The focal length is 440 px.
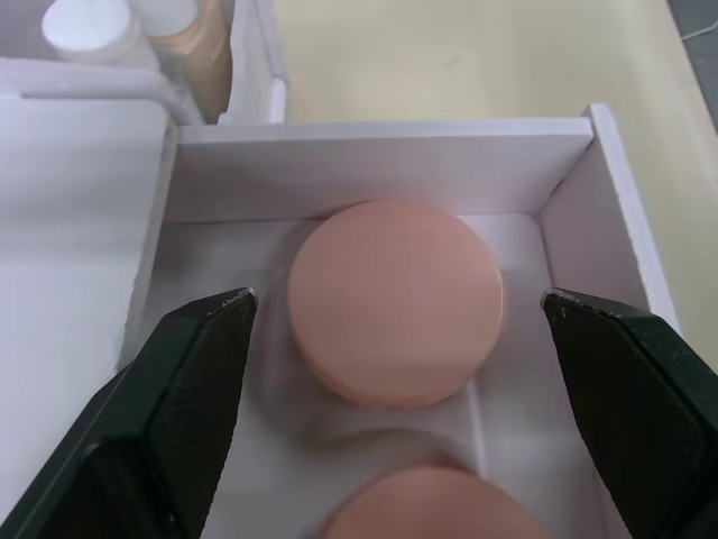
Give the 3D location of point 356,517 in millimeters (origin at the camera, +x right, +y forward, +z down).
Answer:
(0, 78, 45)

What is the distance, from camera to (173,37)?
6.13 inches

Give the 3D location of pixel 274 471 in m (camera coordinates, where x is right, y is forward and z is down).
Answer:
(-0.018, 0.094, 0.044)

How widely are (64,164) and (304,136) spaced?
0.158 feet

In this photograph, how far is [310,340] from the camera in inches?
3.52

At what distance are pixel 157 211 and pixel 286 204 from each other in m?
0.035

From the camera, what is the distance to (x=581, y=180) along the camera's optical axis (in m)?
0.109

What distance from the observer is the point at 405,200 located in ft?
0.377

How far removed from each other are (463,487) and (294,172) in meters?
0.075

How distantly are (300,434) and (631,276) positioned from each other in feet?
0.261

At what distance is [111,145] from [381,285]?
0.202ft

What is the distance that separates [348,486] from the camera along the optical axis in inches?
3.67

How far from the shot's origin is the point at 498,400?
10.2cm

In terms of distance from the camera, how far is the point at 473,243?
0.334 feet

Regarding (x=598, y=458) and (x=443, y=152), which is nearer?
(x=598, y=458)

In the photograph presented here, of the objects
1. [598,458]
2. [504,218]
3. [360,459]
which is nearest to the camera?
[598,458]

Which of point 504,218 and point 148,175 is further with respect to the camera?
point 504,218

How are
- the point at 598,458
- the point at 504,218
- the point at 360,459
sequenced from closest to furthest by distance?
the point at 598,458
the point at 360,459
the point at 504,218

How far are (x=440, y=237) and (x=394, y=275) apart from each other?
0.59 inches

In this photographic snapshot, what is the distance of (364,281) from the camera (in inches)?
3.74

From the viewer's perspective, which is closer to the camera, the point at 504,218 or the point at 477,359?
the point at 477,359

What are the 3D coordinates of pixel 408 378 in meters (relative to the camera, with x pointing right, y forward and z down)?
(0.010, 0.086, 0.022)

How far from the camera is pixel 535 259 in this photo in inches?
4.85
